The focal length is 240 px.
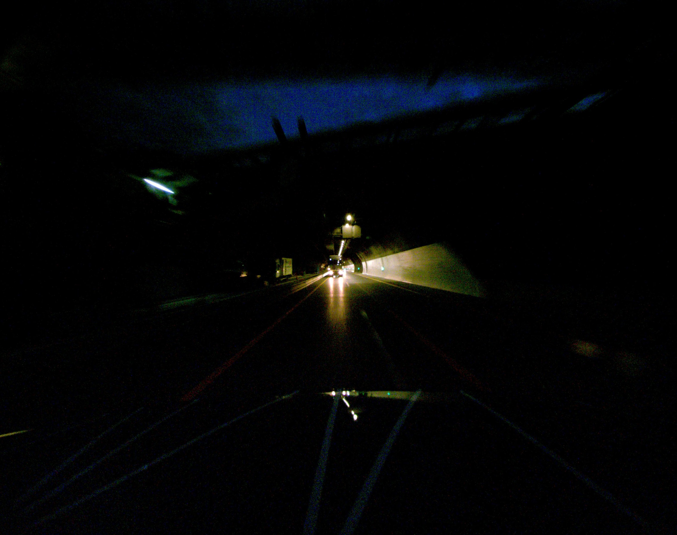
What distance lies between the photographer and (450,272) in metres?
13.8

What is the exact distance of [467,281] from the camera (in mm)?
11858

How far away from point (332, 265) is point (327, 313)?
3596 cm

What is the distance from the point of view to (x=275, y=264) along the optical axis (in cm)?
2676

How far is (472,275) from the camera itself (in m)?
11.4

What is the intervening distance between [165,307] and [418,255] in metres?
16.9

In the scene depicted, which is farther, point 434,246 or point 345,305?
point 434,246

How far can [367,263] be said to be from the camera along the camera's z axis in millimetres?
53417

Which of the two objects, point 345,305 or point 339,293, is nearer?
point 345,305

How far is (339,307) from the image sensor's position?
10071 millimetres

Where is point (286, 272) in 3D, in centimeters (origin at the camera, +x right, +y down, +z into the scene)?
(-687, 35, 3051)

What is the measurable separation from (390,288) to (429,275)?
9.67 ft

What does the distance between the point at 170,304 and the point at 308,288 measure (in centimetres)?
1007

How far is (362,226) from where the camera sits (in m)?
29.1

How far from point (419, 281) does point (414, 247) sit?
288 cm

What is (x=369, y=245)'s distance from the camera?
37484 millimetres

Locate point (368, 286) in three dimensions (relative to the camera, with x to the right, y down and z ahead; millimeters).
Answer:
(2455, 1402, 20636)

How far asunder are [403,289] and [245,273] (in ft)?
39.2

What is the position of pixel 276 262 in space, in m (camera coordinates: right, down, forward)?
(-7.28, -0.88, 27.23)

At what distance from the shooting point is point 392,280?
27086 millimetres
